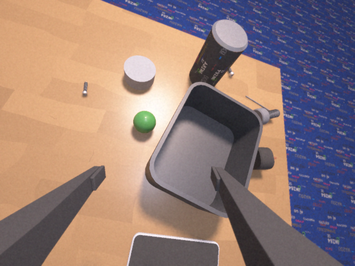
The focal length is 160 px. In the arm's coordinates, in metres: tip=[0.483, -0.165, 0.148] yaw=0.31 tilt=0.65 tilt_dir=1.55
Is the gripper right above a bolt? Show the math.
Bolt: at (85, 89)
Where the gripper would land, going straight down: (142, 180)
Offset right in the picture ≈ -0.111 m
Offset up in the picture ≈ 0.155 m
Picture right, in the arm's axes = (cos(yaw), sin(yaw)) = (cos(0.31), sin(0.31)) = (0.952, 0.305)
Picture up, in the arm's axes = (-sin(yaw), cos(yaw)) = (-0.305, 0.952)
Move = offset right * picture right + offset up * picture up = -0.111 * (0.952, 0.305) + 0.155 * (-0.305, 0.952) = (-0.153, 0.114) m
New position = tip + move = (0.483, -0.165) + (-0.153, 0.114) = (0.330, -0.051) m
Distance to move = sqrt((-0.153)^2 + 0.114^2) = 0.191 m
Lined up (within 0.02 m)? 0.191 >= 0.02, so no
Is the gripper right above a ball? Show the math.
Ball: at (144, 122)
Where the gripper would land, going straight down: (142, 180)
Offset right in the picture ≈ -0.005 m
Offset up in the picture ≈ 0.092 m
Picture right, in the arm's axes = (cos(yaw), sin(yaw)) = (cos(0.31), sin(0.31)) = (0.952, 0.305)
Picture up, in the arm's axes = (-sin(yaw), cos(yaw)) = (-0.305, 0.952)
Move = offset right * picture right + offset up * picture up = -0.005 * (0.952, 0.305) + 0.092 * (-0.305, 0.952) = (-0.033, 0.086) m
New position = tip + move = (0.483, -0.165) + (-0.033, 0.086) = (0.450, -0.079) m
Distance to move = sqrt((-0.033)^2 + 0.086^2) = 0.092 m
Lined up (within 0.02 m)? 0.092 >= 0.02, so no
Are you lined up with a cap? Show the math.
Cap: at (139, 73)
Where the gripper would land, going straight down: (142, 180)
Offset right in the picture ≈ -0.021 m
Offset up in the picture ≈ 0.194 m
Picture right, in the arm's axes = (cos(yaw), sin(yaw)) = (cos(0.31), sin(0.31)) = (0.952, 0.305)
Picture up, in the arm's axes = (-sin(yaw), cos(yaw)) = (-0.305, 0.952)
Move = offset right * picture right + offset up * picture up = -0.021 * (0.952, 0.305) + 0.194 * (-0.305, 0.952) = (-0.079, 0.178) m
New position = tip + move = (0.483, -0.165) + (-0.079, 0.178) = (0.404, 0.013) m
Distance to move = sqrt((-0.079)^2 + 0.178^2) = 0.195 m
Lined up (within 0.02 m)? 0.195 >= 0.02, so no
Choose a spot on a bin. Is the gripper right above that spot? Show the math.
Bin: at (204, 145)
Where the gripper would land, going straight down: (142, 180)
Offset right in the picture ≈ 0.115 m
Offset up in the picture ≈ 0.068 m
Picture right, in the arm's axes = (cos(yaw), sin(yaw)) = (cos(0.31), sin(0.31)) = (0.952, 0.305)
Picture up, in the arm's axes = (-sin(yaw), cos(yaw)) = (-0.305, 0.952)
Move = offset right * picture right + offset up * picture up = 0.115 * (0.952, 0.305) + 0.068 * (-0.305, 0.952) = (0.089, 0.100) m
New position = tip + move = (0.483, -0.165) + (0.089, 0.100) = (0.572, -0.065) m
Distance to move = sqrt(0.089^2 + 0.100^2) = 0.134 m
Lined up (within 0.02 m)? 0.134 >= 0.02, so no
